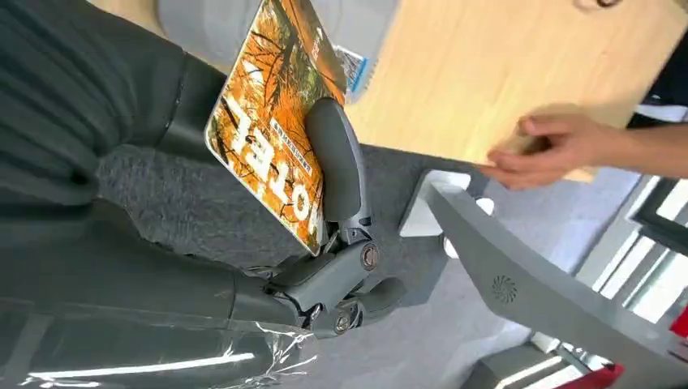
Q: What's the distance from my viewpoint to the spot at (505, 265)? (Unit: millimeters) Roughly is fine. Reply in plain English.
A: 1159 millimetres, roughly.
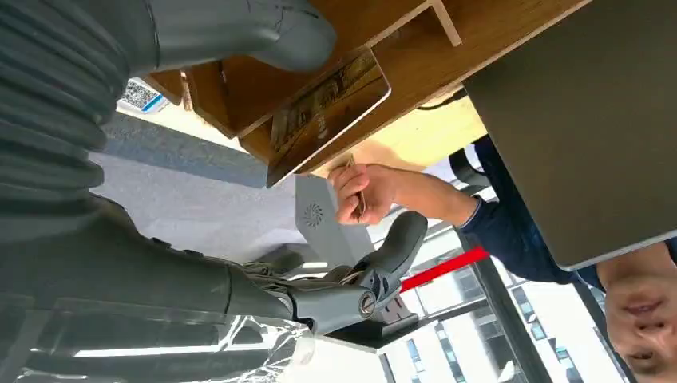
Q: What's the distance from my viewpoint to the card at (327, 112)? (Unit: millimeters) Roughly is fine. Reply in plain English.
A: 124 millimetres, roughly.
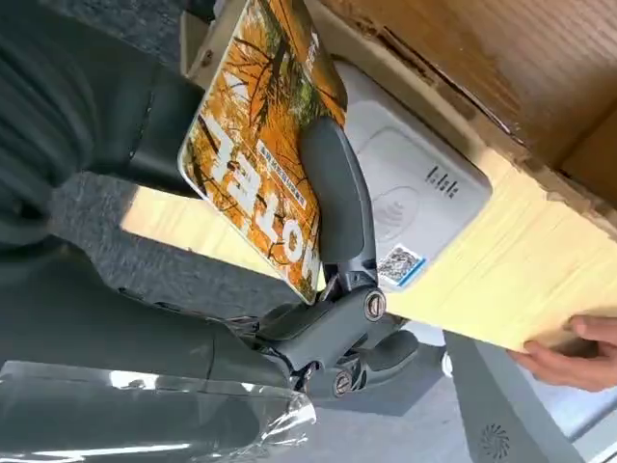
Q: What's the distance from my viewpoint to the sensor at (413, 194)? (Unit: millimeters) Roughly is fine. Reply in plain English.
A: 201 millimetres, roughly.
